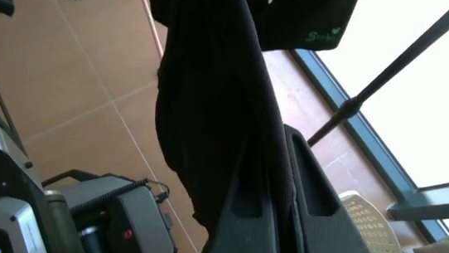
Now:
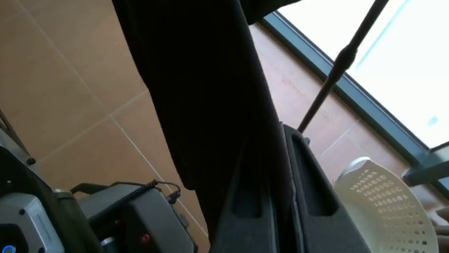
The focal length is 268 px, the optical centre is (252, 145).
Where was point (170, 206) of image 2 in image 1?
[156, 205]
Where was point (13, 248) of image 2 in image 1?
out of view
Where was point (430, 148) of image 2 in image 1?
[418, 187]
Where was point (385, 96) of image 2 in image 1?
[385, 128]
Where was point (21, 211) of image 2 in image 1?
[12, 218]
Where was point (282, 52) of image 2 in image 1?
[293, 67]
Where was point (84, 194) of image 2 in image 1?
[74, 180]
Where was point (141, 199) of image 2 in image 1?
[129, 195]
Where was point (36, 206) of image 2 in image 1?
[26, 213]
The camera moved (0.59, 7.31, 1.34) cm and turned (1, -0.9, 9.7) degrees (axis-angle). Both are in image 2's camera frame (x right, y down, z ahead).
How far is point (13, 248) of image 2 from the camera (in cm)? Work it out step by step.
Same point in image 1: out of view, so can't triangulate
Depth ≈ 35.0 cm
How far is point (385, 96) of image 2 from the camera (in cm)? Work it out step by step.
Same point in image 1: (385, 128)
Lens distortion: small
With the camera's turn undone = (385, 128) rotated by (-1, 0.9, -9.7) degrees = (386, 110)
Disparity in y = 110 − 96 = 14 px
Pixels from centre = 110 − 145 = -35 px
Depth = (focal length × move down − pixels from centre × move ahead) / disparity = (268 × 7.31 − (-35) × 1.34) / 14 = (1959.08 − (-46.9)) / 14 = 2005.98 / 14 = 143.3 cm
